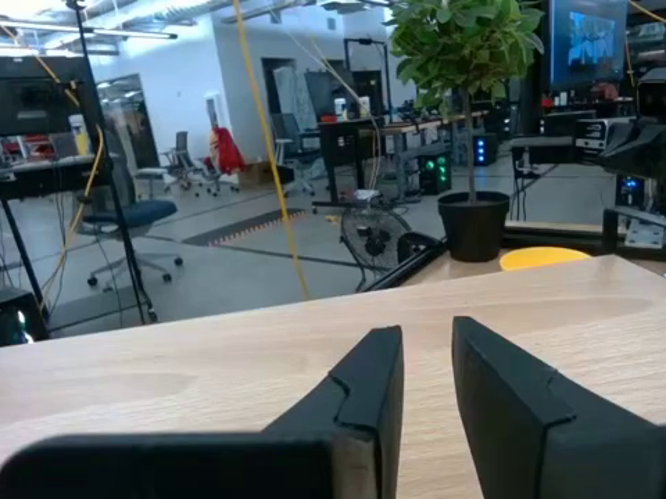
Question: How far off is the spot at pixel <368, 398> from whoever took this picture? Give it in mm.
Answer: 66 millimetres

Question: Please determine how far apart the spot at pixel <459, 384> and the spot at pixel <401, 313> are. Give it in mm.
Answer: 170 millimetres

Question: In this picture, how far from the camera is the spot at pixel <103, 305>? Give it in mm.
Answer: 2857 millimetres

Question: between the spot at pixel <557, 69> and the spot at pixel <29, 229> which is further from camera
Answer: The spot at pixel <29, 229>

